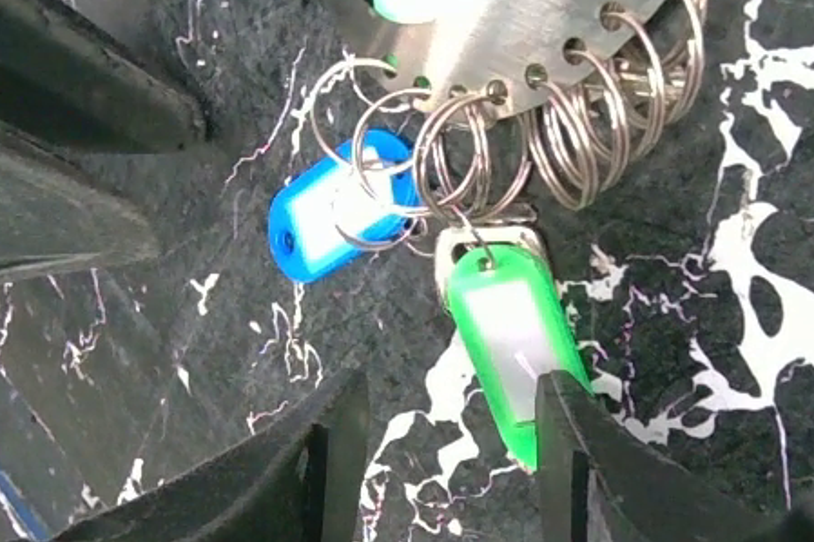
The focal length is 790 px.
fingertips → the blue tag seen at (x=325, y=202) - 4.8 centimetres
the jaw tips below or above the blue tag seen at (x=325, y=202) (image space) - below
